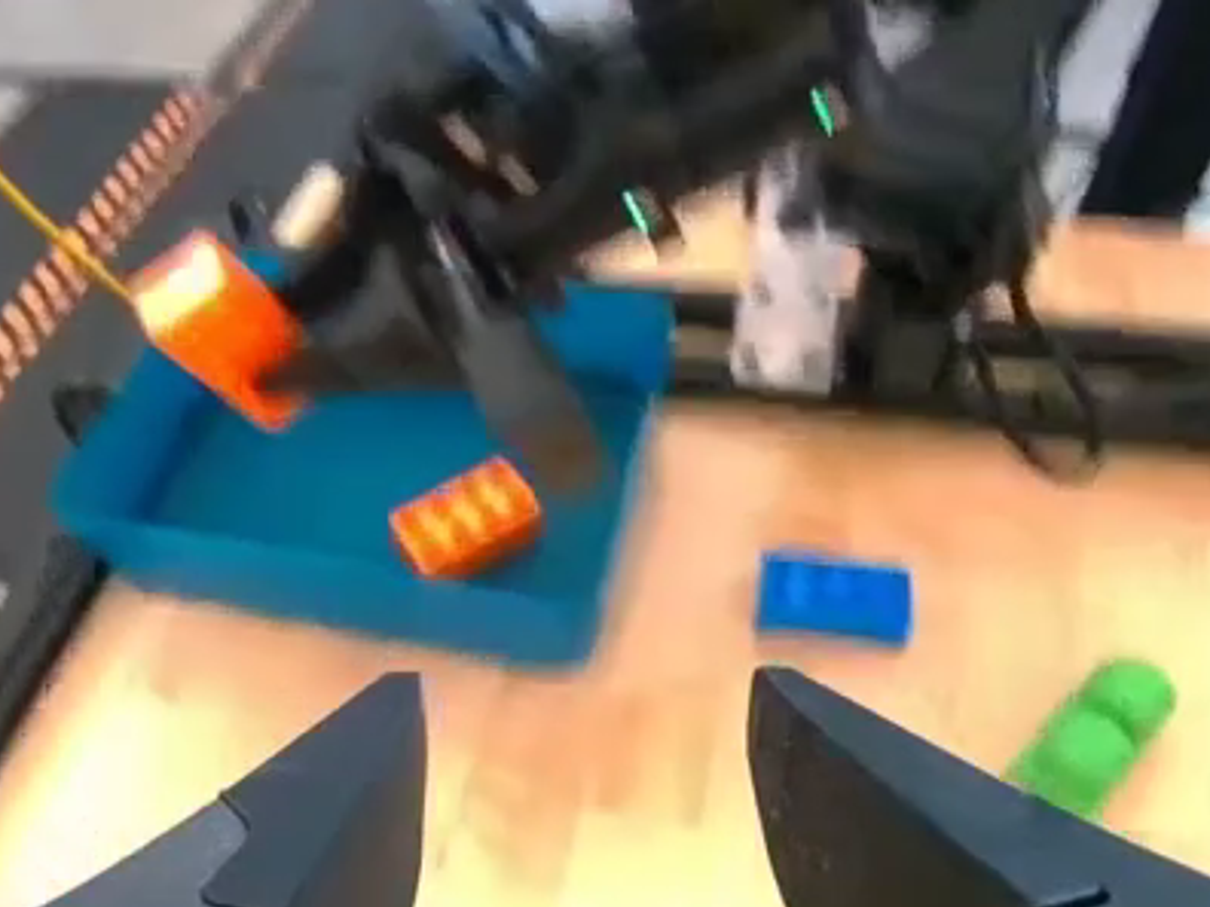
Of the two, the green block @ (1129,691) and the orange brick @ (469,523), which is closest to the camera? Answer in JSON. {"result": "green block"}
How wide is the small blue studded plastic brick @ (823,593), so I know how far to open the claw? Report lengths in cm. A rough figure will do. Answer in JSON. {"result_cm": 3}
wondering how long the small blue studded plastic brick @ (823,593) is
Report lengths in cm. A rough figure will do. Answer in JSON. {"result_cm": 6}
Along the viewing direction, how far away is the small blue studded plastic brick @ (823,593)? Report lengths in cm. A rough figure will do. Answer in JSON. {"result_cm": 42}
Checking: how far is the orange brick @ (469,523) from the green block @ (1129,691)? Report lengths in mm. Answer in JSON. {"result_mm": 270}
